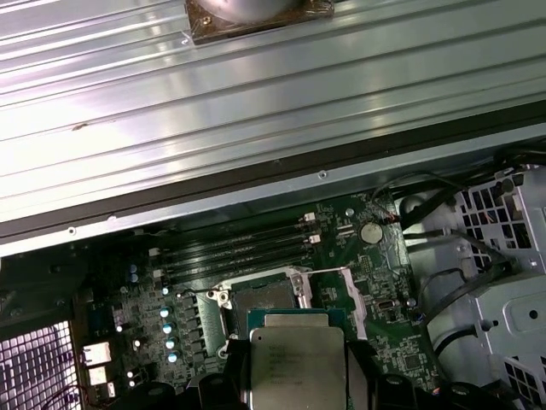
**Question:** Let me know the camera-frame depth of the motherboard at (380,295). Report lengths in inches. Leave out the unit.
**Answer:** 12.4

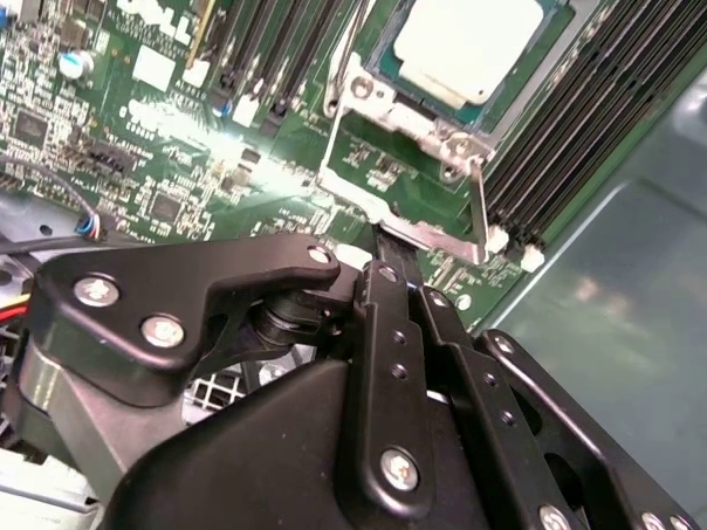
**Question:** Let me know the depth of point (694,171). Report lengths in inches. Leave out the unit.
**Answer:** 6.6

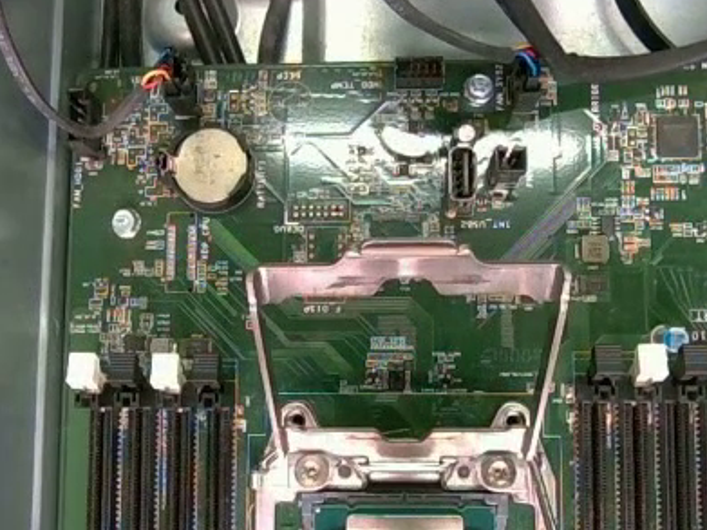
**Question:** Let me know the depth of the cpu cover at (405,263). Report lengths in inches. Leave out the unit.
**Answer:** 7.0

